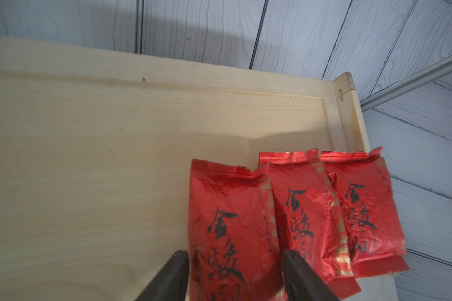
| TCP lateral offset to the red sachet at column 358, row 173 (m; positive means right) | +0.098 |
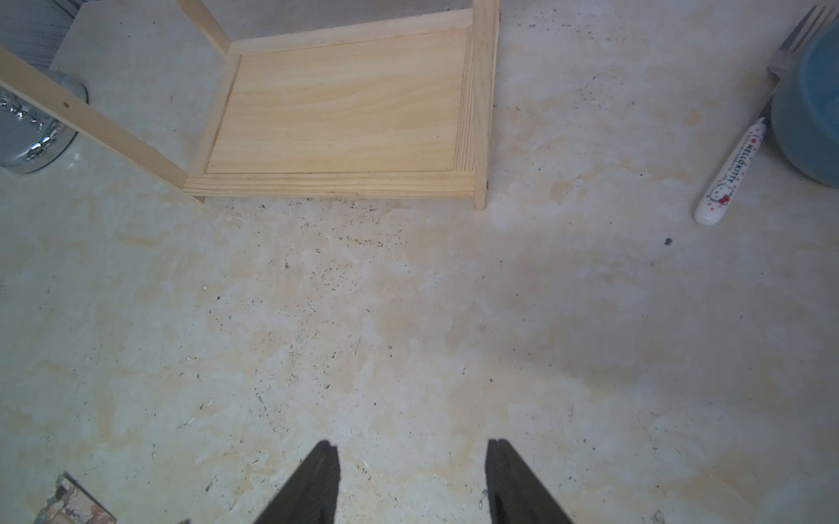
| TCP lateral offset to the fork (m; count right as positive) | +0.204 |
